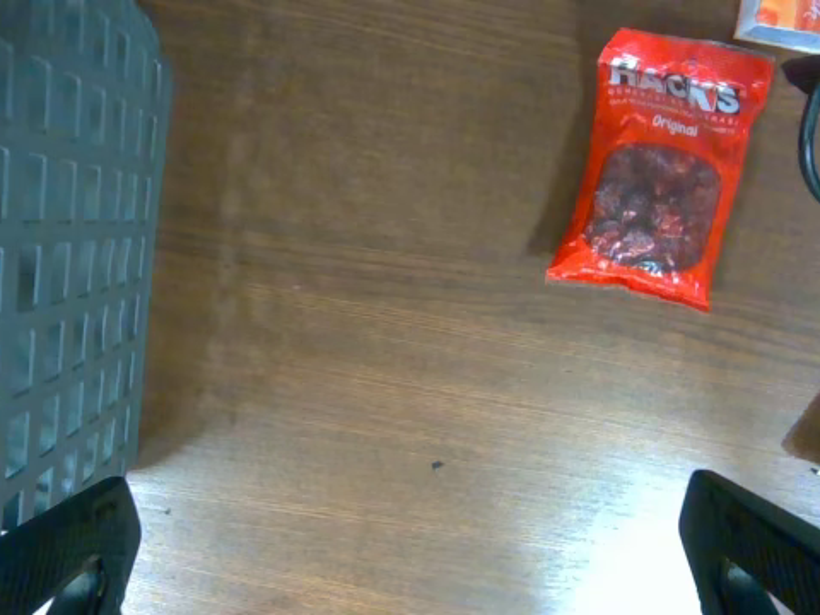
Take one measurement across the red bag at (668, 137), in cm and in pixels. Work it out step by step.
Actual size ≈ 15.8 cm
Endpoints: (632, 287), (692, 41)
Apparent size = √((692 - 632)² + (287 - 41)²) = 253 px
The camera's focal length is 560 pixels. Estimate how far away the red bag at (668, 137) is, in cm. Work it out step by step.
Depth = focal length × actual size / apparent size = 560 × 15.8 / 253 = 35.0 cm
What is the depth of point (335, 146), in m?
0.379
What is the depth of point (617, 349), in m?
0.395
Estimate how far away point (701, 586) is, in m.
0.090
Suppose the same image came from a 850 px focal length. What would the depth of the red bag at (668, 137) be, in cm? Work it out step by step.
Depth = focal length × actual size / apparent size = 850 × 15.8 / 253 = 53.1 cm
